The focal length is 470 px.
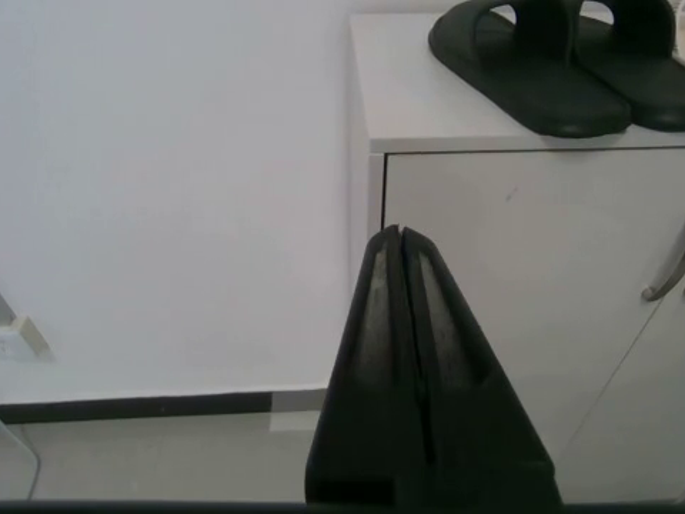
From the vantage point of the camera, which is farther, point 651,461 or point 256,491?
point 256,491

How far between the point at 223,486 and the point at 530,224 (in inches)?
30.21

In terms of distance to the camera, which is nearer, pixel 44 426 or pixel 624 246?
pixel 624 246

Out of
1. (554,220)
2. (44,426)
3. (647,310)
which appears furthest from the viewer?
(44,426)

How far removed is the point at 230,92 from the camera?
0.53 m

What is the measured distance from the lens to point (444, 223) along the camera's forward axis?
1.022ft

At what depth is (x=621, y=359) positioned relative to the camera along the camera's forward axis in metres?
0.43

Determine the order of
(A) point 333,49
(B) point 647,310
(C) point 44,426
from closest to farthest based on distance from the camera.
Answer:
(B) point 647,310, (A) point 333,49, (C) point 44,426

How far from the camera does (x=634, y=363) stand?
442 millimetres

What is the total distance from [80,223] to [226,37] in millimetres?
325

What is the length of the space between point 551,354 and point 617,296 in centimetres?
8.3

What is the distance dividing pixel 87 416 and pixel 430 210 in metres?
0.89

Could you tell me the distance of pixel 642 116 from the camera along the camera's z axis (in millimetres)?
278

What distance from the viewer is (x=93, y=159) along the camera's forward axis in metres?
0.58

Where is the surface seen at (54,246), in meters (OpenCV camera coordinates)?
(-0.398, -0.014, 0.659)

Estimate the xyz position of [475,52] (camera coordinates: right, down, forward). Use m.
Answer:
(0.091, -0.140, 0.317)

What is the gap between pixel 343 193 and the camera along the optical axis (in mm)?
619

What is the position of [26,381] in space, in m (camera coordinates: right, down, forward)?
(-0.563, 0.223, 0.846)

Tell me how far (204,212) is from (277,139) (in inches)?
5.82

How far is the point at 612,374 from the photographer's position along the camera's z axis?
1.490 ft

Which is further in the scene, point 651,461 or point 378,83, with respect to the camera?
point 651,461

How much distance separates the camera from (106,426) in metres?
0.92

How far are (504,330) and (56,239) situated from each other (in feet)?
1.95
